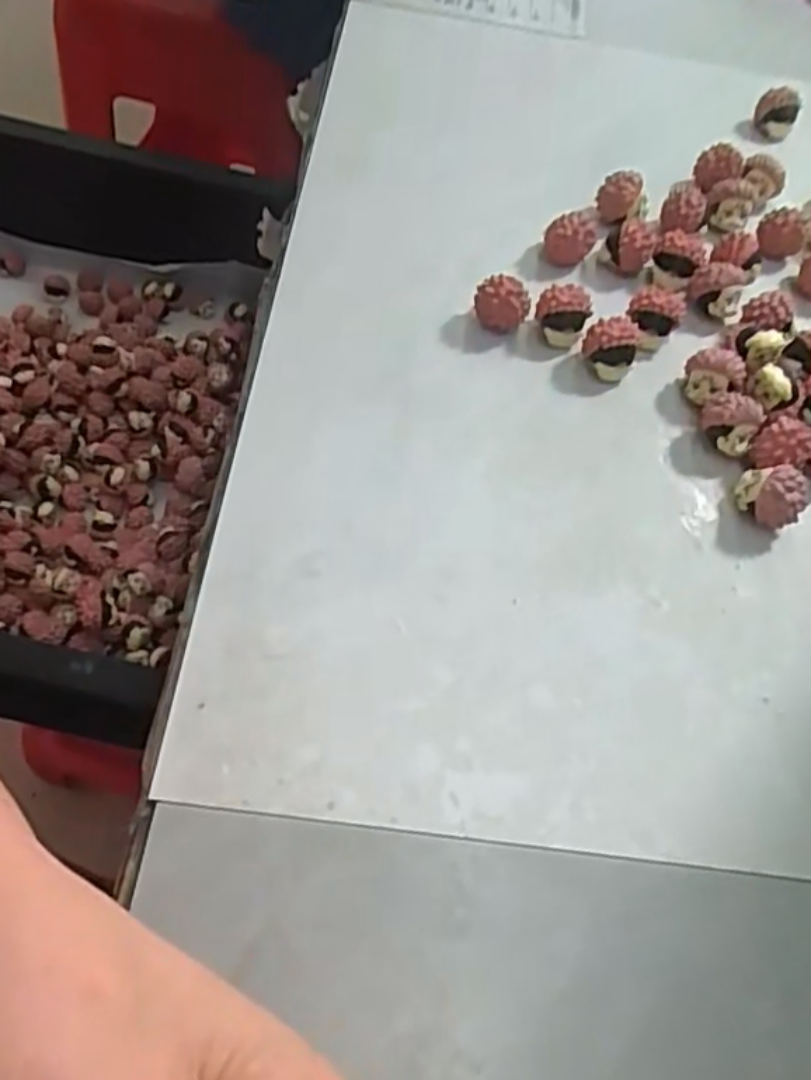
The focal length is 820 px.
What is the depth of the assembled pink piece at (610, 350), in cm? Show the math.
Opposite edges: (611, 317), (611, 383)
True span ≈ 2.4 cm
Span in pixels = 383 − 317 = 66 px
Distance from the camera = focal length × true span / span in pixels = 820 × 2.4 / 66 = 29.8 cm
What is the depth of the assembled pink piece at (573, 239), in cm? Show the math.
Opposite edges: (570, 211), (570, 268)
True span ≈ 2.3 cm
Span in pixels = 268 − 211 = 57 px
Distance from the camera = focal length × true span / span in pixels = 820 × 2.3 / 57 = 33.1 cm
